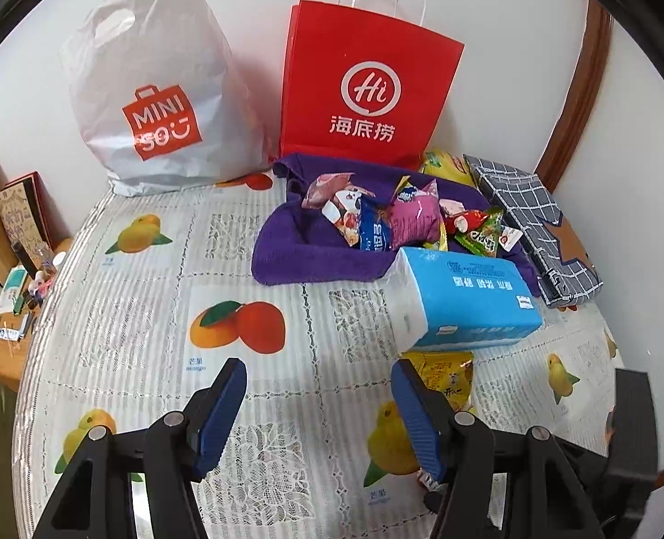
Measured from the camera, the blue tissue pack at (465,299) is 21.7 centimetres away.
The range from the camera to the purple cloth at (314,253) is 25.2 centimetres.
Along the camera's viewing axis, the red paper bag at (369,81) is 31.8 centimetres out.
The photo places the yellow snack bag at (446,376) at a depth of 17.6 centimetres.
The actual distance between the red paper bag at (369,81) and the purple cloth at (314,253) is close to 26.2 centimetres.
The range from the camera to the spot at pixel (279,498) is 13.7 centimetres.
